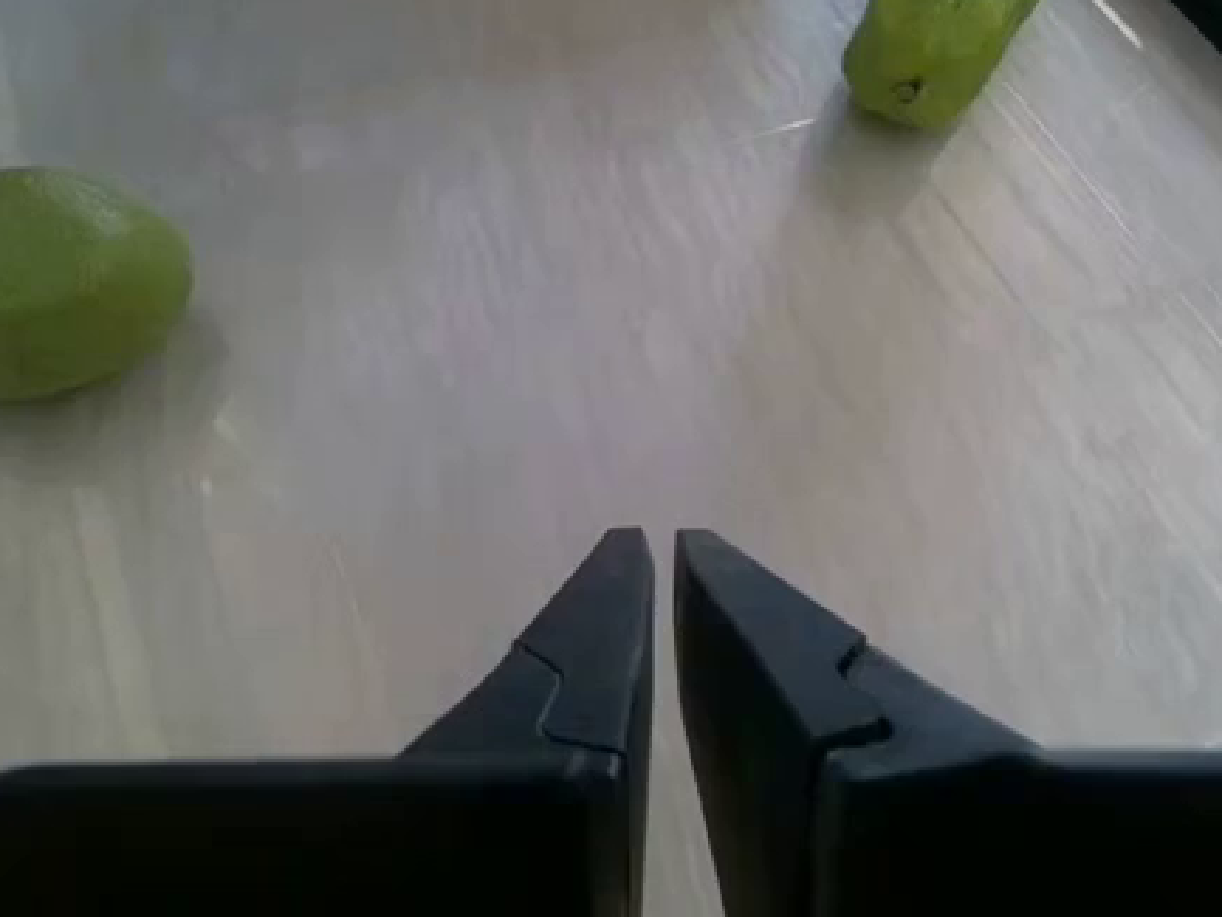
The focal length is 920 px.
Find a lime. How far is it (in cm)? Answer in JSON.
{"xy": [18, 280], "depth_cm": 16.9}
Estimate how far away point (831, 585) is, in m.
0.200
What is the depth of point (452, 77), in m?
0.256
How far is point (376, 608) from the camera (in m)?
0.185
